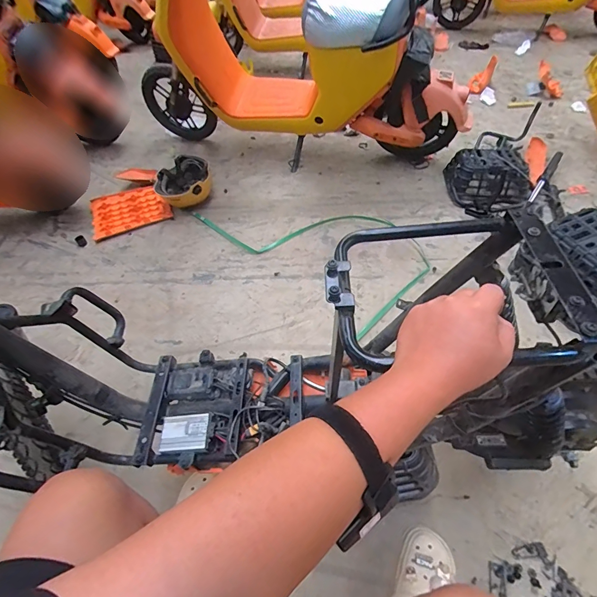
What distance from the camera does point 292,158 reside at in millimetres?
1776

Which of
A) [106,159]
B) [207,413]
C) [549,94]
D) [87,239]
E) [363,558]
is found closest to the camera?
[207,413]

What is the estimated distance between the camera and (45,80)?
5.906ft

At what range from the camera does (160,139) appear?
6.375ft

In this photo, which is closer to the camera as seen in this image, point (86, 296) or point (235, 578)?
point (235, 578)

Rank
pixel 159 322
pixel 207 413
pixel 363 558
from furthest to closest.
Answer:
pixel 159 322 → pixel 363 558 → pixel 207 413

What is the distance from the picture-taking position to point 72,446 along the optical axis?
1.991 feet

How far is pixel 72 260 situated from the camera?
1352mm

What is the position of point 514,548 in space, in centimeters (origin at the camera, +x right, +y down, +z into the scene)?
(46.1, 53.5, 76.9)

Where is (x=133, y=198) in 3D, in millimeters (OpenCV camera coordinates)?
(-719, -435, 1568)

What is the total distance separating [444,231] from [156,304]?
3.295ft

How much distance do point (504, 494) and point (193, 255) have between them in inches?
47.13

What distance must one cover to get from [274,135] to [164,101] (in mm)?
571

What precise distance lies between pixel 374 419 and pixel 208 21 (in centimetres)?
170.8

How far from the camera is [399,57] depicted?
1.287 metres

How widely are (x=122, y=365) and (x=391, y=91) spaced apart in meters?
1.382

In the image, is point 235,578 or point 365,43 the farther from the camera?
point 365,43

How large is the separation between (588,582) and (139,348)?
122.2cm

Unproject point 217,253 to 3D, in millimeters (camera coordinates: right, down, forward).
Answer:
(-307, -171, 1369)

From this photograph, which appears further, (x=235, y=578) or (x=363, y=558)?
(x=363, y=558)

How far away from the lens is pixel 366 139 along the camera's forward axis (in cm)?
184.6

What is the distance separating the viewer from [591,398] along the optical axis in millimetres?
642

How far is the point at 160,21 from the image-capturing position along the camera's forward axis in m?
1.302
